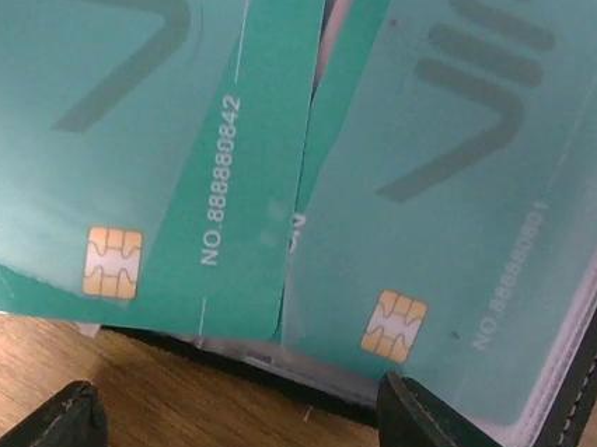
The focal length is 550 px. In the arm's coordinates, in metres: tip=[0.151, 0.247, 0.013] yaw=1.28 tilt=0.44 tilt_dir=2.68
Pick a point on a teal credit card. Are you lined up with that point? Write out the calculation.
Teal credit card: at (146, 18)
Spot straight below the gripper: (241, 402)
Offset right in the image ≈ -0.015 m
Offset up in the image ≈ 0.064 m
Image right, in the arm's axes = (cos(yaw), sin(yaw)) = (cos(1.28), sin(1.28)) = (0.287, 0.958)
Image up, in the arm's axes = (-sin(yaw), cos(yaw)) = (-0.958, 0.287)
Move = offset right × image right + offset up × image up = -0.015 × (0.287, 0.958) + 0.064 × (-0.958, 0.287) = (-0.066, 0.004) m
Target = tip + move = (0.151, 0.247) + (-0.066, 0.004) = (0.085, 0.251) m
Length of the move = √((-0.066)² + 0.004²) = 0.066 m
Lined up (within 0.02 m)? 0.066 ≥ 0.02, so no
